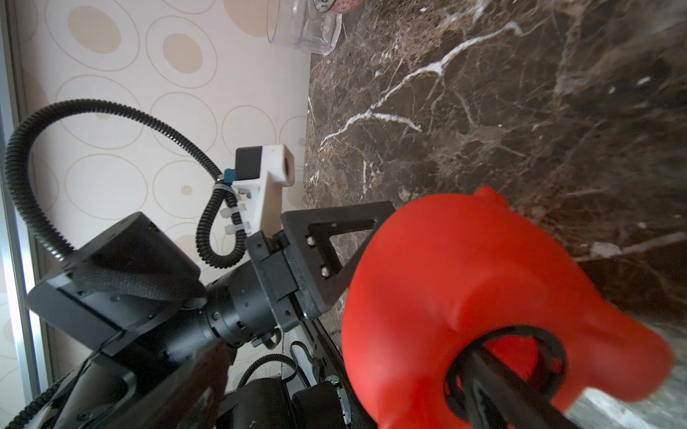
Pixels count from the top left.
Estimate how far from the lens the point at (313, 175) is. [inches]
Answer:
17 inches.
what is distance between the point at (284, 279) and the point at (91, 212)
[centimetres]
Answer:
46 centimetres.
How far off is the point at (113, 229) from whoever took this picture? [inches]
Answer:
6 inches.
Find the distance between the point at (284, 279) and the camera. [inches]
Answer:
6 inches.
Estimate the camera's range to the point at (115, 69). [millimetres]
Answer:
386 millimetres.
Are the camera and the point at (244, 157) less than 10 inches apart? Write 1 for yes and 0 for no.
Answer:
1
